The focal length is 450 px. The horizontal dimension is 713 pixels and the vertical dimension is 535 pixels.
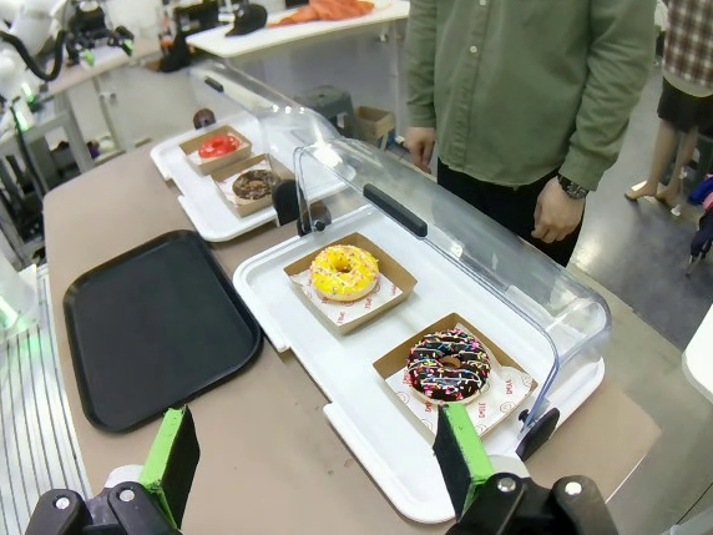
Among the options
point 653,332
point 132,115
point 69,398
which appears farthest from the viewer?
point 132,115

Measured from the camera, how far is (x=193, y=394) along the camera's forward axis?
20.19 inches

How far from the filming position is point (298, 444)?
18.39 inches

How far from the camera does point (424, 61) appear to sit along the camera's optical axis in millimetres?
829

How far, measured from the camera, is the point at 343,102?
2.386m

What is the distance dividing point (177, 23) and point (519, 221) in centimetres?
333.8

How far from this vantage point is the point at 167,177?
2.892 ft

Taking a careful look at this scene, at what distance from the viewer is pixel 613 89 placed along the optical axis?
0.575 metres

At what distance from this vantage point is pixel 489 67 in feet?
2.220

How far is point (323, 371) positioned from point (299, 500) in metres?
0.162

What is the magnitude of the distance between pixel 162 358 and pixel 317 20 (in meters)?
1.669

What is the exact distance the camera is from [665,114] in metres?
1.634

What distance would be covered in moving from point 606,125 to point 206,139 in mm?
843

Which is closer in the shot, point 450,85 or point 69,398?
point 69,398

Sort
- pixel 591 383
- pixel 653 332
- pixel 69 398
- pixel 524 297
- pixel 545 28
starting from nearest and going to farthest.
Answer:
pixel 524 297, pixel 591 383, pixel 69 398, pixel 545 28, pixel 653 332

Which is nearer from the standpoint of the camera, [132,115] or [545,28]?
[545,28]

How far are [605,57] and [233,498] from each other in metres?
0.774

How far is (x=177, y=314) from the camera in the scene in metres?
0.622

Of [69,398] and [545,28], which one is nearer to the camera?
[69,398]

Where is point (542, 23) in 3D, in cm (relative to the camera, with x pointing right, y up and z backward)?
(28.4, 37.0, -57.6)

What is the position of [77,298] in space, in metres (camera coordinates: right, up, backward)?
(-0.471, -0.052, -0.663)

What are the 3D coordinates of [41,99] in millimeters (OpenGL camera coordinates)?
(-1562, 849, -1753)

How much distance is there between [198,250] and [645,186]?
7.054 ft
